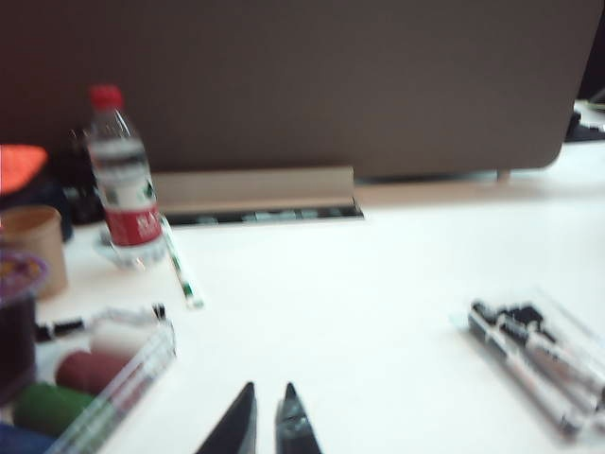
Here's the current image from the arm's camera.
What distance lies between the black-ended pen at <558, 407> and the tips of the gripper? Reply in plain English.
34.7 cm away.
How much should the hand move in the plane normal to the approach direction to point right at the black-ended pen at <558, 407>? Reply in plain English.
You'd move 20.8 cm right and 21.7 cm down.
